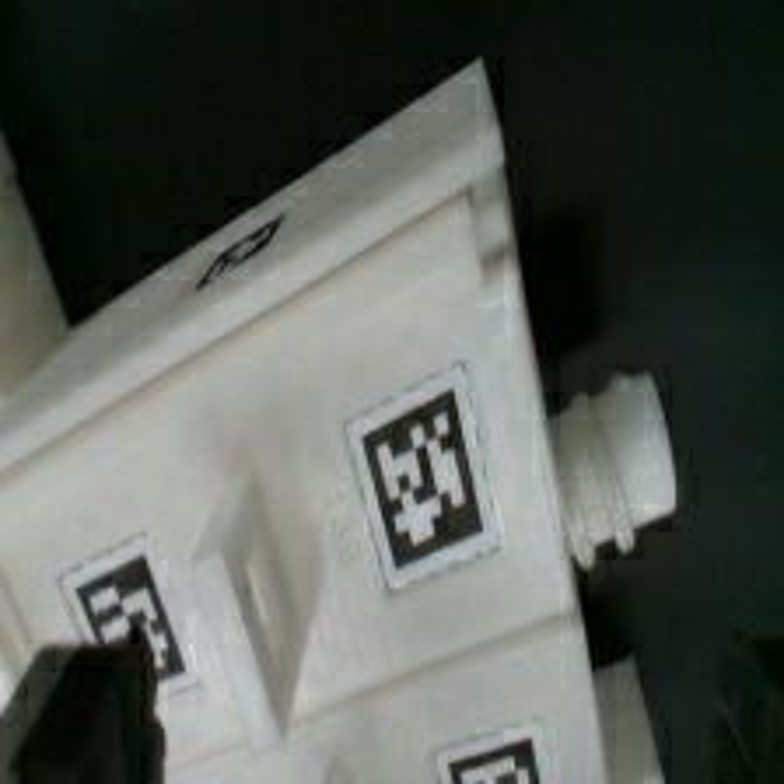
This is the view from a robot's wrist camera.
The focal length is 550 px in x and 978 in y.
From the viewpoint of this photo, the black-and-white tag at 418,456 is 11.1 centimetres away.
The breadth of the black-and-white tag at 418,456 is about 2.4 centimetres.
